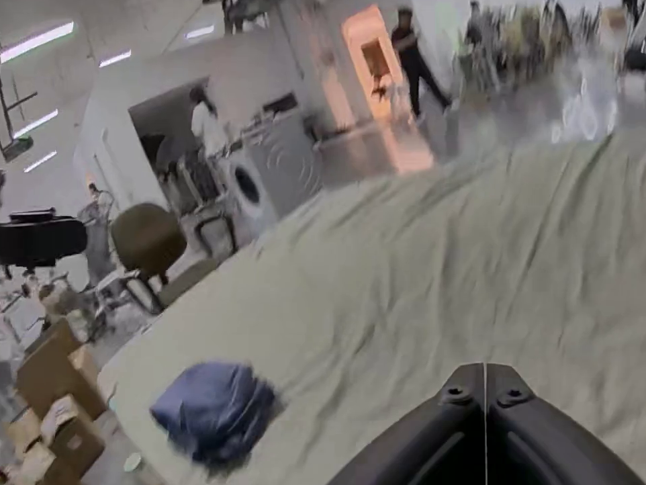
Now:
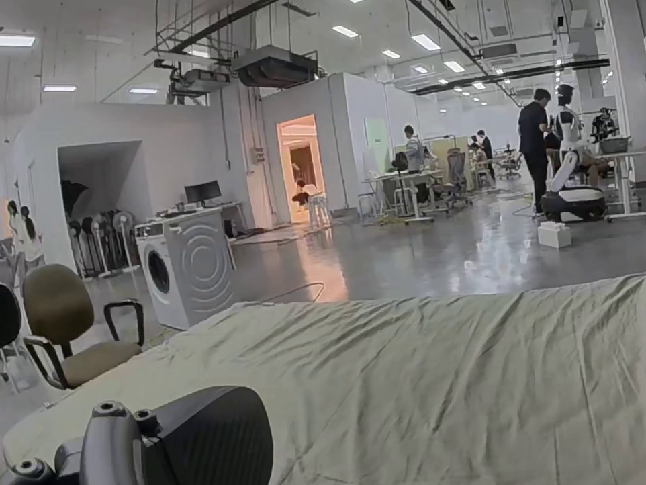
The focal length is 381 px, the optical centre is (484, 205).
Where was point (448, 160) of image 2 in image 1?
[523, 27]
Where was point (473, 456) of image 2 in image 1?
[567, 294]
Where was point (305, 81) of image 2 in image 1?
out of view
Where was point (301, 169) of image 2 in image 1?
[375, 63]
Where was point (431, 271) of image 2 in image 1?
[518, 138]
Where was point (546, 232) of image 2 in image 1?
[632, 88]
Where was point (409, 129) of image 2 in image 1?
[475, 4]
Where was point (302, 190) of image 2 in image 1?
[379, 83]
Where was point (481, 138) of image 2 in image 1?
[554, 3]
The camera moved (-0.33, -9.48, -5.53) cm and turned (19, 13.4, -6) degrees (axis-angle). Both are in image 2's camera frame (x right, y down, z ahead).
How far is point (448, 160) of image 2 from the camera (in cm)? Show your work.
In image 1: (523, 27)
Lens distortion: too large to triangulate
Estimated depth ≈ 661.6 cm
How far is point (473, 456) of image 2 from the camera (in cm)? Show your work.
In image 1: (567, 294)
Lens distortion: too large to triangulate
Estimated depth ≈ 49.1 cm
